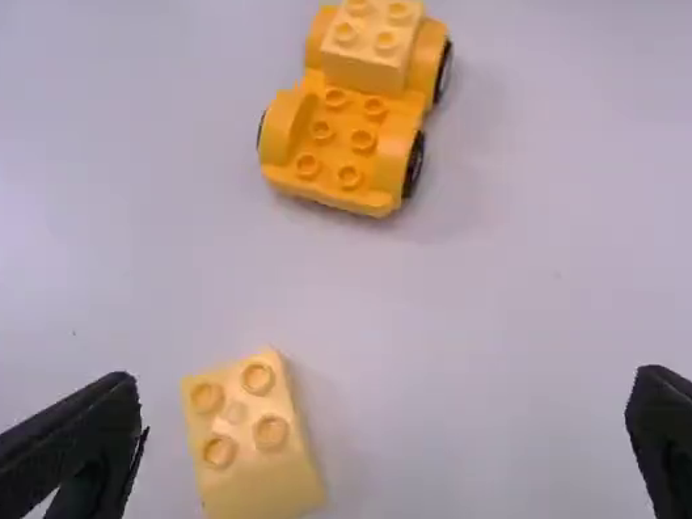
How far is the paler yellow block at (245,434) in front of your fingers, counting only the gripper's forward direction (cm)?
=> Only counting the approach direction, the paler yellow block at (245,434) is forward of the fingertip plane by 3.8 centimeters.
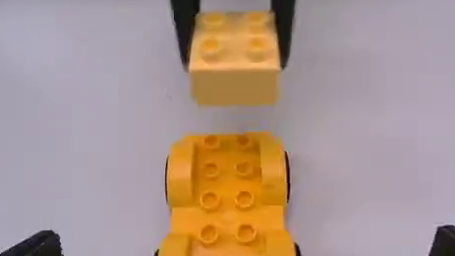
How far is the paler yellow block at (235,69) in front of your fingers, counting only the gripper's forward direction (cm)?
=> Only counting the approach direction, the paler yellow block at (235,69) is forward of the fingertip plane by 5.7 centimeters.
